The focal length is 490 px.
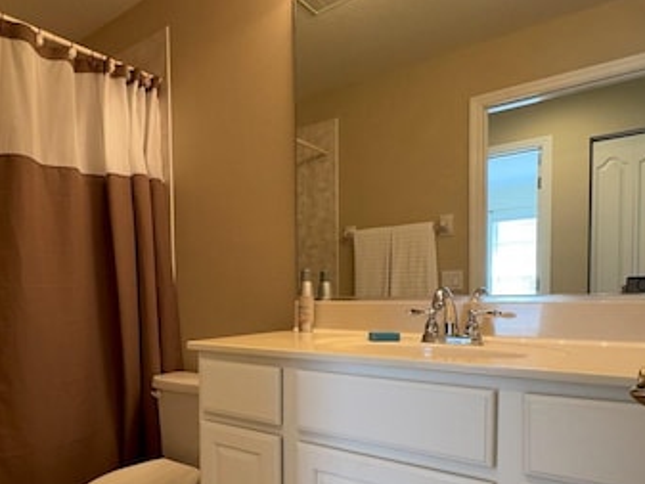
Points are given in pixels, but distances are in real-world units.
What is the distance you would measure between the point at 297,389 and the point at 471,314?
1.92 ft

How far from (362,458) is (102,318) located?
1203 mm

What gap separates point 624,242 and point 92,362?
165cm

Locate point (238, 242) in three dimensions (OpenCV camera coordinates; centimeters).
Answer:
(-35, 1, 191)

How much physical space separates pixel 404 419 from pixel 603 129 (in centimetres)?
87

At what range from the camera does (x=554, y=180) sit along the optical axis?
1423 millimetres

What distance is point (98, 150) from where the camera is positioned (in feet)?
5.99

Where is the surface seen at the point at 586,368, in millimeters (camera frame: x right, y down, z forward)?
(436, 228, 921)

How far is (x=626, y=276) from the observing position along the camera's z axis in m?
1.33

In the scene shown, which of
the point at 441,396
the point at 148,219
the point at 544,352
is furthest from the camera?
the point at 148,219

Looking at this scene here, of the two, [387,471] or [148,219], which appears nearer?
[387,471]

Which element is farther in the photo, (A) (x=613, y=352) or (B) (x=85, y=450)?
(B) (x=85, y=450)

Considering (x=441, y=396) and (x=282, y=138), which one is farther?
(x=282, y=138)

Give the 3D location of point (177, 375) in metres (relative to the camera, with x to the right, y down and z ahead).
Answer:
(-0.57, 0.52, 1.78)

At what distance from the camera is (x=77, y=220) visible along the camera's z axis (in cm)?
169

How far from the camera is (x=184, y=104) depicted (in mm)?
2086

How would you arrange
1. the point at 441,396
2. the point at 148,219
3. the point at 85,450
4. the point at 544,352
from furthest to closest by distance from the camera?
the point at 148,219, the point at 85,450, the point at 544,352, the point at 441,396

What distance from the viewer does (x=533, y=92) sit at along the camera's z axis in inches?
58.3

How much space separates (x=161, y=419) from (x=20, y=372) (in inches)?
21.7

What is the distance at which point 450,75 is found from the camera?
1.60m

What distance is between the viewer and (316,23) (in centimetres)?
181

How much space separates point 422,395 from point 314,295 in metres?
0.78

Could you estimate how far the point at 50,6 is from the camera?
2.17m
